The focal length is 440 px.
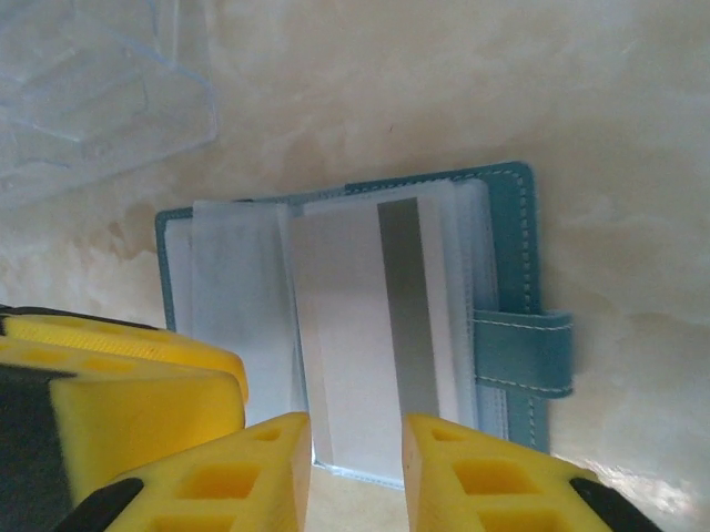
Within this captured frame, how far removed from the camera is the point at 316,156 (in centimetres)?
15.7

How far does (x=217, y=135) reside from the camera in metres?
0.180

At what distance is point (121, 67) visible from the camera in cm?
20.5

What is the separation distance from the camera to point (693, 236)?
4.13 inches

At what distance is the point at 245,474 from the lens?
0.230ft

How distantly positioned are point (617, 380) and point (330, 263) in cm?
8.9

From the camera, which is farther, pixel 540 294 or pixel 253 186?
pixel 253 186

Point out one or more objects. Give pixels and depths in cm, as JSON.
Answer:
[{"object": "silver-grey credit card", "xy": [361, 334], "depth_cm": 13.9}]

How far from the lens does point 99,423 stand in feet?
0.253

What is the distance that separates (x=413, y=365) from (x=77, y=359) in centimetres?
8.5

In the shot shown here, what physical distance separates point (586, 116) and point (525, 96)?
1.7 cm

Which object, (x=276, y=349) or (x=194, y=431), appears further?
(x=276, y=349)

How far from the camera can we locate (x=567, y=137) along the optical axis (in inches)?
4.58

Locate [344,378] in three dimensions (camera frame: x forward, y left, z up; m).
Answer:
(0.145, 0.004, -0.036)

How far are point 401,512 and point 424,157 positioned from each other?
0.123 metres

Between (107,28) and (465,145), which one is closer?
(465,145)

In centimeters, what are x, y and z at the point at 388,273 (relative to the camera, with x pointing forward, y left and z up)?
(13.0, -1.0, -0.1)

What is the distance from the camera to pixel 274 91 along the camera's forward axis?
163mm
